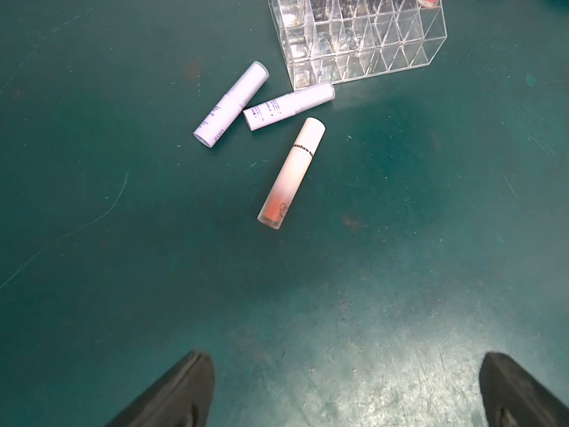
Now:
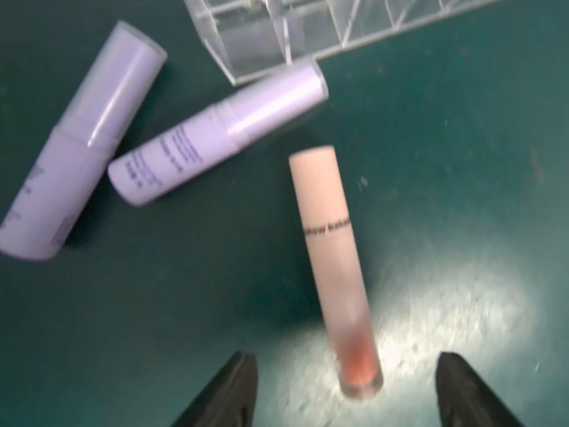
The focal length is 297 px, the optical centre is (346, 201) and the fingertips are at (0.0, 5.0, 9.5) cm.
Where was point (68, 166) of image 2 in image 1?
[229, 108]
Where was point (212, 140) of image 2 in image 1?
[287, 106]
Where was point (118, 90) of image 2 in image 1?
[253, 84]
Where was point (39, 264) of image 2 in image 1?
[203, 150]
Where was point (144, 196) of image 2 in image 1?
[256, 124]
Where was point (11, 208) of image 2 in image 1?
[203, 121]
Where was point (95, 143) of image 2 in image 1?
[239, 102]
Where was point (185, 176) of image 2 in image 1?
[273, 119]
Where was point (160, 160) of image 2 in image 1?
[265, 110]
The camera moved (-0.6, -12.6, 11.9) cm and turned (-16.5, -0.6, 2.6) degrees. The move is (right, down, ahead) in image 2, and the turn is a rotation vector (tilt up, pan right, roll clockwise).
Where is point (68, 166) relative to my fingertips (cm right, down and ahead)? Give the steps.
Same point in image 1: (229, 108)
Lens distortion: small
Without the rotation = (229, 108) rotated by (16.5, 0.6, -2.6) degrees = (209, 9)
Parallax in y = 9 − 166 = -157 px
Pixels from centre = 9 − 201 = -192 px
Depth = (focal length × move down − pixels from centre × move ahead) / parallax = (297 × (-12.6) − (-192) × 11.9) / (-157) = (-3742.2 − (-2284.8)) / (-157) = -1457.4 / (-157) = 9.3 cm
Right of the camera = (x − centre x) × depth / focal length = (68 − 346) × 9.3 / 297 = -8.7 cm
Down from the camera = (y − centre y) × depth / focal length = (166 − 201) × 9.3 / 297 = -1.1 cm
From the fingertips = (right, down, depth) − fingertips = (-8.7, -1.1, 9.3) − (0.0, 5.0, 9.5) = (-8.7, -6.1, -0.2) cm
Between the fingers? no
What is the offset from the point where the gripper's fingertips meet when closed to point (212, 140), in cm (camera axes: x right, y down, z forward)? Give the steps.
Same point in image 1: (287, 106)
Lens distortion: small, but non-square pixels can throw off triangulation
Depth ≈ 10.6 cm
Right of the camera ≈ -4.8 cm
Down from the camera ≈ -2.0 cm
From the fingertips = (right, down, depth) − fingertips = (-4.8, -2.0, 10.6) − (0.0, 5.0, 9.5) = (-4.8, -7.0, 1.1) cm
Between the fingers? no
